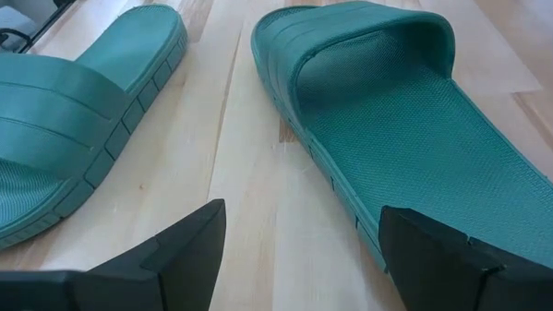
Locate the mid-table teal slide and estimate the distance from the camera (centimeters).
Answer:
(392, 129), 16.8 centimeters

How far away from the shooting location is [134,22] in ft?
0.953

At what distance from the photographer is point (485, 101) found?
200 millimetres

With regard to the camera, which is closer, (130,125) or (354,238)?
(354,238)

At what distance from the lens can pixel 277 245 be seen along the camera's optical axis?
16.1 cm

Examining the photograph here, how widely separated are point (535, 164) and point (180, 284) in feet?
0.636

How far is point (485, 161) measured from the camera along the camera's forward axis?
0.482 feet

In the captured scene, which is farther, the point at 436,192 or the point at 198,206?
the point at 198,206

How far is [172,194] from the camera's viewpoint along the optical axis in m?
0.194

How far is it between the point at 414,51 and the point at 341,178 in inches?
4.16

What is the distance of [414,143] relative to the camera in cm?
16.1

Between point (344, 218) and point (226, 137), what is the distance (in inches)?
4.03

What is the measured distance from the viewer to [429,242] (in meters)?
0.075

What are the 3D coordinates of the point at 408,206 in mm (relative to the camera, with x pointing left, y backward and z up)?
(-62, -142, -24)

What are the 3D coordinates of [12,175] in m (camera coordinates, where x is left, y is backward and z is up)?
(0.177, -0.197, -0.014)

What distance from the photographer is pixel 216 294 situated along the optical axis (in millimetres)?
150

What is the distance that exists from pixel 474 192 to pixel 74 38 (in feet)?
1.445

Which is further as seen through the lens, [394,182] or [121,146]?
[121,146]
